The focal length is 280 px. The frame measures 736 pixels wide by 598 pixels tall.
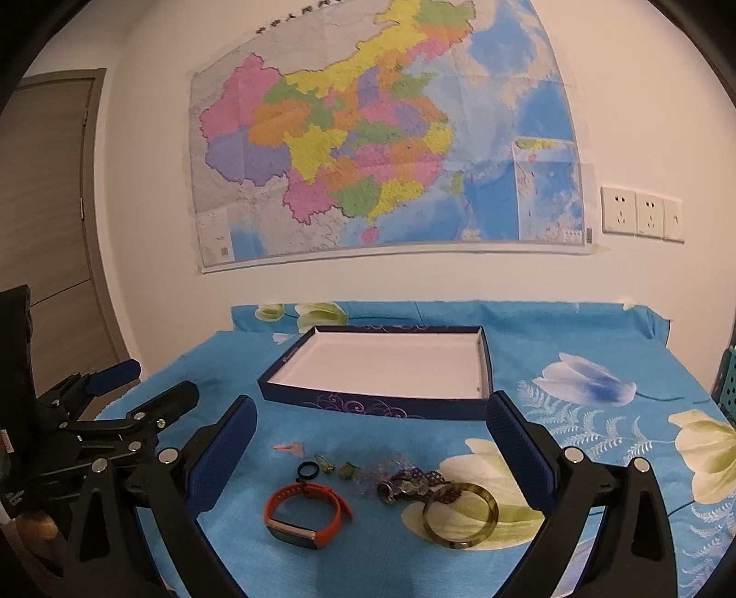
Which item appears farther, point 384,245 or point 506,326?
point 384,245

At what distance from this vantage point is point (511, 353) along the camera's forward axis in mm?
391

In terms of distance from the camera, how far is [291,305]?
61.9 cm

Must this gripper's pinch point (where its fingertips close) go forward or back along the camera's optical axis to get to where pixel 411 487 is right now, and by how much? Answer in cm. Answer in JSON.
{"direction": "forward", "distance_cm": 7.4}

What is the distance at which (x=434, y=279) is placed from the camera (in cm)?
51.6

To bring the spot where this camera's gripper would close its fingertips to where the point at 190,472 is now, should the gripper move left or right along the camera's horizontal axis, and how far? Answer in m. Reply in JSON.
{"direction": "left", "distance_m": 0.050}

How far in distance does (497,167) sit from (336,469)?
0.505 meters

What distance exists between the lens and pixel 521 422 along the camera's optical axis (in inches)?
3.16

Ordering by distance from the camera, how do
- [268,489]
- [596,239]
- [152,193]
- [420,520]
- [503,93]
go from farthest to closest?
[152,193]
[596,239]
[503,93]
[268,489]
[420,520]

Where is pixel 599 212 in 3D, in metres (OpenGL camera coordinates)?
(0.421, 0.194, -0.362)

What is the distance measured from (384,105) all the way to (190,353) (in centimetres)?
63.5

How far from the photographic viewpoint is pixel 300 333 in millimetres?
557

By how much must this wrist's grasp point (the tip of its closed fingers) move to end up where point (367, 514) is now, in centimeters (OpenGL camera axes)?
(-0.3, -12.7, -6.6)

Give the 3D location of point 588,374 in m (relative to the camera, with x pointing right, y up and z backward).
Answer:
(0.305, -0.079, -0.302)

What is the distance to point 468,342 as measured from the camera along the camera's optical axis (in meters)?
0.439

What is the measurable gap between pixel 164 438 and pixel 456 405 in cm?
37.4

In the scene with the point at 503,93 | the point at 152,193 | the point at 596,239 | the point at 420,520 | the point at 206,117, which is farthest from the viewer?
the point at 152,193

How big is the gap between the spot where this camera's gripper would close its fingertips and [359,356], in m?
0.321

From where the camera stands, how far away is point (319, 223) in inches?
21.30

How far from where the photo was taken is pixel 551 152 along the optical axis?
356 millimetres

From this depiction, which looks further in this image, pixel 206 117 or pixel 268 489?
pixel 206 117

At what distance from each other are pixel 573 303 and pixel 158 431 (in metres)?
0.600

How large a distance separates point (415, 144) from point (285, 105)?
0.301 m

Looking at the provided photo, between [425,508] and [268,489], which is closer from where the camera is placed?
[425,508]

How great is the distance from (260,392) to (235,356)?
0.492 ft

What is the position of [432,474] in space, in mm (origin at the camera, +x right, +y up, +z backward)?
(57, -142, -224)

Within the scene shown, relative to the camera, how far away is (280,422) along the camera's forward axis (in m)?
0.317
